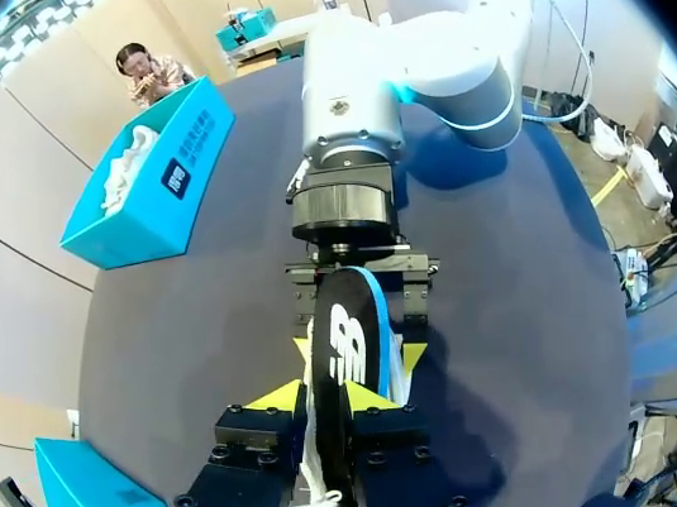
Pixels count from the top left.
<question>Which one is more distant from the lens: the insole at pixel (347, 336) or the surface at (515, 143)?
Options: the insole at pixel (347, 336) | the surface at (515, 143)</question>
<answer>the surface at (515, 143)</answer>
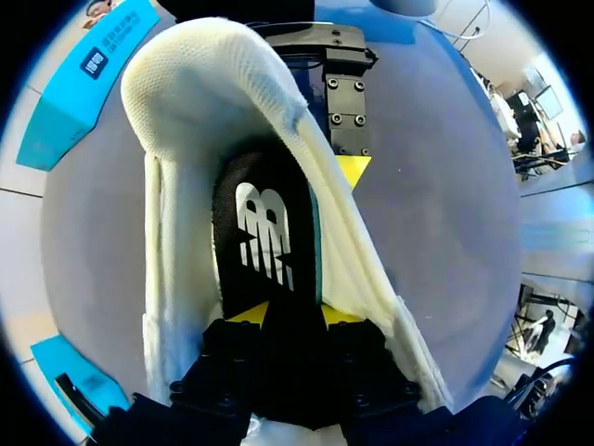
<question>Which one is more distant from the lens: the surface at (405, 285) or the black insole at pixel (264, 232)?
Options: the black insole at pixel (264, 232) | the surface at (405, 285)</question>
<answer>the surface at (405, 285)</answer>
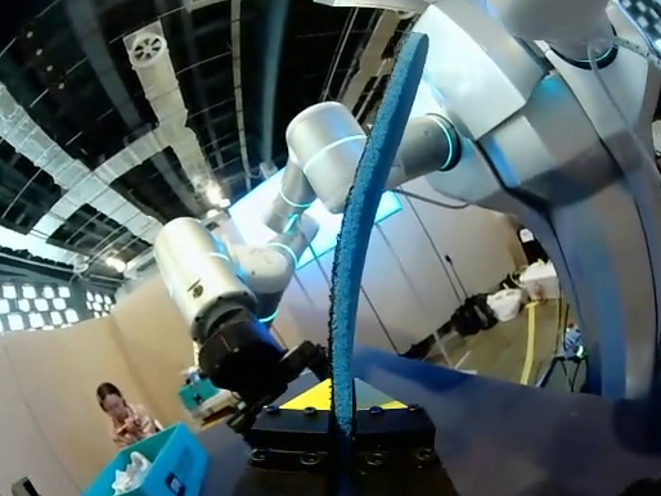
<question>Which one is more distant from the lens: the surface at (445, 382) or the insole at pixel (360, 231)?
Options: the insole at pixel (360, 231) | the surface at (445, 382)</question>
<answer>the surface at (445, 382)</answer>
